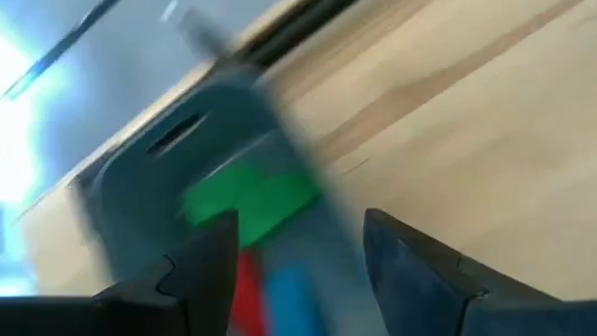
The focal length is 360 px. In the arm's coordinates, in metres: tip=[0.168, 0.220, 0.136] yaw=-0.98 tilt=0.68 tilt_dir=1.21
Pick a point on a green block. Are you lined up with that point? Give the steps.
Green block: pixel (247, 199)
Going straight down, the gripper lands at: (382, 230)
Offset right in the image ≈ -0.094 m
Offset up in the image ≈ 0.023 m
Image right, in the arm's axes = (cos(yaw), sin(yaw)) = (cos(-0.98), sin(-0.98)) = (0.557, -0.830)
Image up, in the arm's axes = (-sin(yaw), cos(yaw)) = (0.830, 0.557)
Move = offset right × image right + offset up × image up = -0.094 × (0.557, -0.830) + 0.023 × (0.830, 0.557) = (-0.033, 0.091) m
Goal = tip + move = (0.168, 0.220) + (-0.033, 0.091) = (0.135, 0.311) m
Distance to move = √((-0.033)² + 0.091²) = 0.097 m
Lined up (within 0.02 m)? 0.097 ≥ 0.02, so no
